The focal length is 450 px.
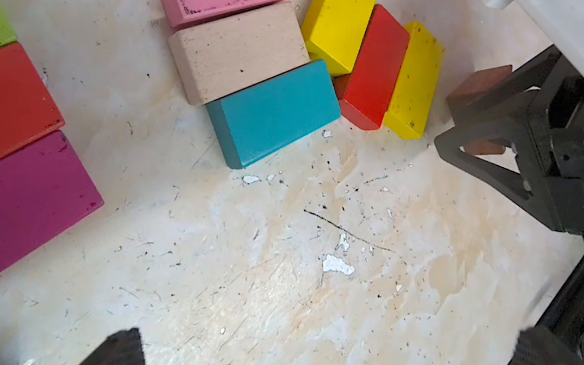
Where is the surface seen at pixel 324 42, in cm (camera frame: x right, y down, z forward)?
(1.6, -6.6, 21.4)

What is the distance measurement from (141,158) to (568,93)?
0.19m

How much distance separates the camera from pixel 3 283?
0.16 m

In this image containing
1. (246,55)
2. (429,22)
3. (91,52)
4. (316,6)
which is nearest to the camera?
(91,52)

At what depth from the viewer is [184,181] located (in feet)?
0.64

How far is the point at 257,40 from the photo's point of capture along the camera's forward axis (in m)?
0.20

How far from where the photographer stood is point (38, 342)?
0.17 m

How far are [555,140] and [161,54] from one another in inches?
6.62

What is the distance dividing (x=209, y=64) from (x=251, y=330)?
0.11m

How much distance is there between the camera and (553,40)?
17.5cm

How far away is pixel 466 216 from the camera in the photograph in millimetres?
304

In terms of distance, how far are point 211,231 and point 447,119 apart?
17.7 centimetres

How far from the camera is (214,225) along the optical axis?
7.98 inches

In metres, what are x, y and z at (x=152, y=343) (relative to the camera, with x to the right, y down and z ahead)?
(-0.054, 0.057, 0.190)

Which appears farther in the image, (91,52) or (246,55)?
(246,55)

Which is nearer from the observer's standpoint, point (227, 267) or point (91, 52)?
point (91, 52)

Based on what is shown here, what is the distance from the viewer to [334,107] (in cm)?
21.7

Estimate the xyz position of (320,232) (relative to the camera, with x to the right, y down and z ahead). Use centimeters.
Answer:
(1.6, 2.2, 23.5)

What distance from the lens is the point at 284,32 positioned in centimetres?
20.1

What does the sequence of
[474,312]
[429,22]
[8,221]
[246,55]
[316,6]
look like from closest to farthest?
[8,221] < [246,55] < [316,6] < [429,22] < [474,312]

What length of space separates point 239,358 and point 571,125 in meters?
0.17

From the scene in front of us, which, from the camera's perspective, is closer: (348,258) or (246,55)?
(246,55)

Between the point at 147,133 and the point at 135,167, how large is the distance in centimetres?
1.4
